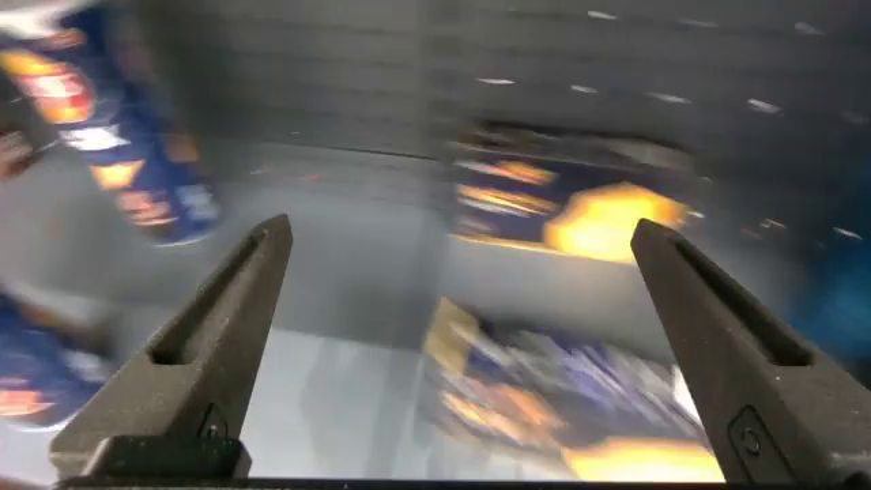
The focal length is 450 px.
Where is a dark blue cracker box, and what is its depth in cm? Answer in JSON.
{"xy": [558, 189], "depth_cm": 38.1}
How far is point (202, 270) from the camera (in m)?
0.413
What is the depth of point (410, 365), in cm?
35.4
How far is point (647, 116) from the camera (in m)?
0.356
